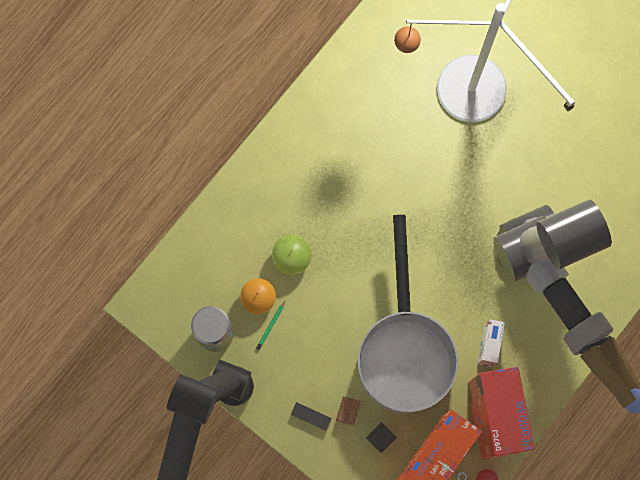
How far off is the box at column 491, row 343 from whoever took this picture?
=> 2.51 m.
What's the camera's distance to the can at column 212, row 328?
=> 2.47 m.
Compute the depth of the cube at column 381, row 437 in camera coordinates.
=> 2.52 m.
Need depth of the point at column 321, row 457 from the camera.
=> 2.55 m.
